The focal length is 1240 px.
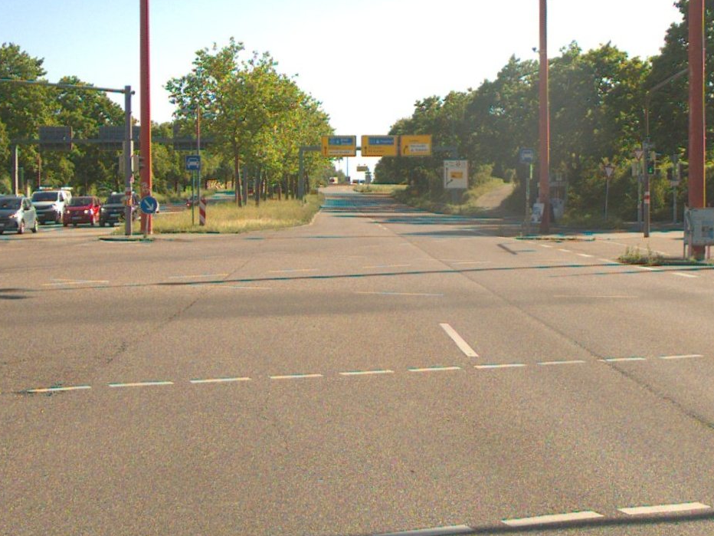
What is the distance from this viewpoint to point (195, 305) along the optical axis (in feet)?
58.2

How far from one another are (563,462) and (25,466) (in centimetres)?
318

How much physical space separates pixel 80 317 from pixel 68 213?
49400 millimetres

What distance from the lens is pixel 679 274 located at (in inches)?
987

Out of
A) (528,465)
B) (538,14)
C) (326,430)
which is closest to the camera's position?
(528,465)

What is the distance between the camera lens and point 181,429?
8.44m

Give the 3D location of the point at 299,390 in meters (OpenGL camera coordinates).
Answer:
(-0.47, -0.97, -10.34)

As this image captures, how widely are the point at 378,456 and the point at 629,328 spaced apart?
8.07m

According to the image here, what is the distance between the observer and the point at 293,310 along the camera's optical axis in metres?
17.1

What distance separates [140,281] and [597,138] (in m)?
57.6

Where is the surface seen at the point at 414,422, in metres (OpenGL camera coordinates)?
(0.41, -1.03, -8.78)

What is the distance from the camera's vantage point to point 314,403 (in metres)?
9.67

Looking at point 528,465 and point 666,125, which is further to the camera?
point 666,125

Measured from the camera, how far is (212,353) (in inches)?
491

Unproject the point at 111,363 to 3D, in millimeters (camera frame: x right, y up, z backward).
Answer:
(-2322, -854, -11703)

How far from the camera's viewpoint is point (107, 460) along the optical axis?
7.58 m

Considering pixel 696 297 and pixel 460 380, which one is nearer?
pixel 460 380

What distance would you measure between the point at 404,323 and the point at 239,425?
683 centimetres

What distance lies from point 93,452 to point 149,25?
41309 mm

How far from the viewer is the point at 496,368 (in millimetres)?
11551

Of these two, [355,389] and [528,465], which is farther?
[355,389]

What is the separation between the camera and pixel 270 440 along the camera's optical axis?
8146 millimetres

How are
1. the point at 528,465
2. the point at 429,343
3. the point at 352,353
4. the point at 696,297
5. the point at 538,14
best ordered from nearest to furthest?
the point at 528,465, the point at 352,353, the point at 429,343, the point at 696,297, the point at 538,14
